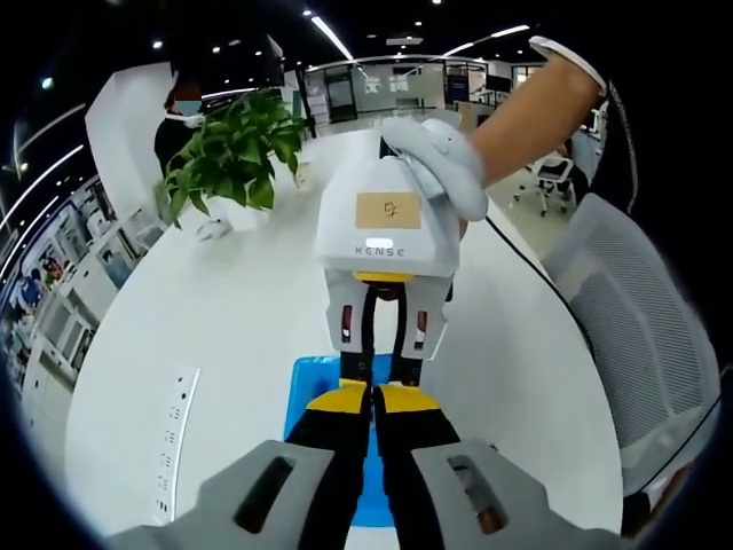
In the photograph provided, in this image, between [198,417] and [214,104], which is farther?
[214,104]

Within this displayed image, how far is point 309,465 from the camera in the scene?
48 millimetres

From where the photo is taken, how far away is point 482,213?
0.095 m

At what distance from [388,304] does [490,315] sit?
0.146 meters

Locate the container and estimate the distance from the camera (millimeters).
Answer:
[326,384], 258 millimeters

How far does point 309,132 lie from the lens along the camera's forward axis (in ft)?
5.133

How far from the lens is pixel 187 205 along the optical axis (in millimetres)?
940

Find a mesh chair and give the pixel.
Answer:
(641, 332)

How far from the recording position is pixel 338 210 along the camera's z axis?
0.097 metres

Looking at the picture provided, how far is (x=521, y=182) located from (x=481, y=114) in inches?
102.83

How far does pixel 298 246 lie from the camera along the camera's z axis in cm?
47.9

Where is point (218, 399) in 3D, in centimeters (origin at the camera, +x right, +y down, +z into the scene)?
(-20.7, 16.7, 25.2)

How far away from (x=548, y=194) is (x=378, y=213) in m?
2.600

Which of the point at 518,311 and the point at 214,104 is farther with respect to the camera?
the point at 214,104

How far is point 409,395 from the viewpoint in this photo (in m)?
0.096

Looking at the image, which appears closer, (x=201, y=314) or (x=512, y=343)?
(x=512, y=343)

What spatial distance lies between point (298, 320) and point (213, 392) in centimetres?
17.2

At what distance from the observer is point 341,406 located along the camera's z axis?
8.5 centimetres

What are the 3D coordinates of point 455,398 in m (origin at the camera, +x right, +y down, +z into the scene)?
(0.094, 0.134, 0.232)
